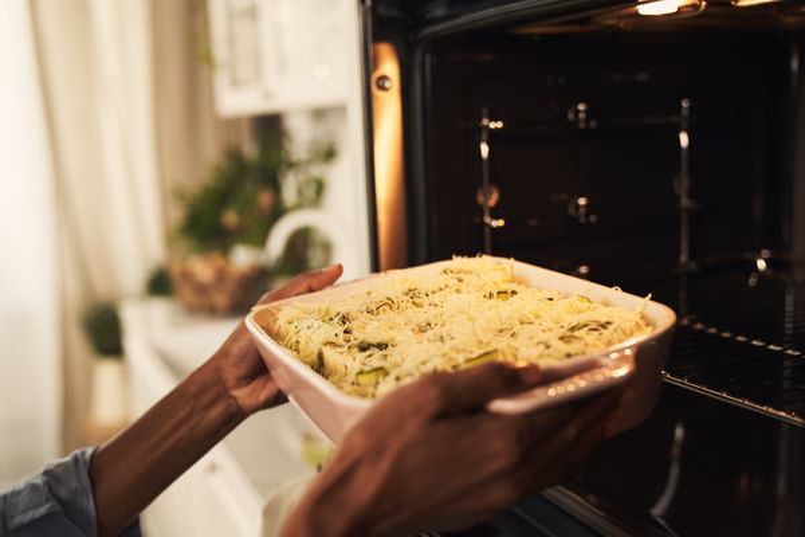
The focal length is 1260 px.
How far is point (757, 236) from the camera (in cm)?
186.1
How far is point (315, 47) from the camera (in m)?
2.736
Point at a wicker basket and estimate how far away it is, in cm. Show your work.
Pixel: (216, 283)
Endpoints: (171, 278), (264, 289)
Span in the image = √((264 - 171)² + (289 - 278)²) = 94 px
Real span ≈ 25.0 cm
Distance = focal length × real span / span in the image = 1260 × 25.0 / 94 = 335.1 cm
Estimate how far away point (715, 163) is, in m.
1.828
